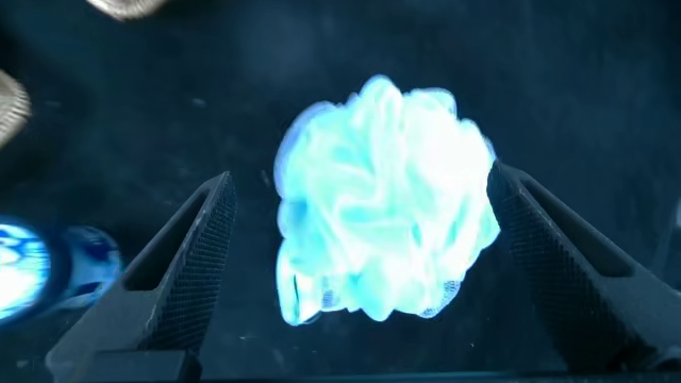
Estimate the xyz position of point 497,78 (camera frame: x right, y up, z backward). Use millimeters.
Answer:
(149, 102, -311)

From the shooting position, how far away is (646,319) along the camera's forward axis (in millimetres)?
64

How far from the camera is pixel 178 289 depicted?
0.253 ft

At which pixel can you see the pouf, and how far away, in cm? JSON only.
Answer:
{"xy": [384, 213], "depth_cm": 15.9}

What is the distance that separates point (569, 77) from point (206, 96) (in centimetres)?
33.4

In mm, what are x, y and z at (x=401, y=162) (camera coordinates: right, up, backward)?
(32, 13, -163)

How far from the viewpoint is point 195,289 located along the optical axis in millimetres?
86

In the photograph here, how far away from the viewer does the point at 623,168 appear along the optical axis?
1.060 ft

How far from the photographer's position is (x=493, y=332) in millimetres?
265

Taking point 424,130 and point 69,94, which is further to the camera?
point 69,94

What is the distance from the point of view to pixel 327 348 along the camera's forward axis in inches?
9.29

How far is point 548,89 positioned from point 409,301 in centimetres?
26.6

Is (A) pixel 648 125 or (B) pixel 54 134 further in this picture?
(A) pixel 648 125

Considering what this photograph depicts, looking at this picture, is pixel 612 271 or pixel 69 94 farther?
pixel 69 94

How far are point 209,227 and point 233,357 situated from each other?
16.4 centimetres

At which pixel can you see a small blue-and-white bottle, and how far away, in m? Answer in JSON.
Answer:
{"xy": [44, 265], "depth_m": 0.145}

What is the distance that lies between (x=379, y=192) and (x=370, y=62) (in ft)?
0.548

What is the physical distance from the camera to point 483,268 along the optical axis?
0.273 metres

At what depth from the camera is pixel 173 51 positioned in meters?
0.251
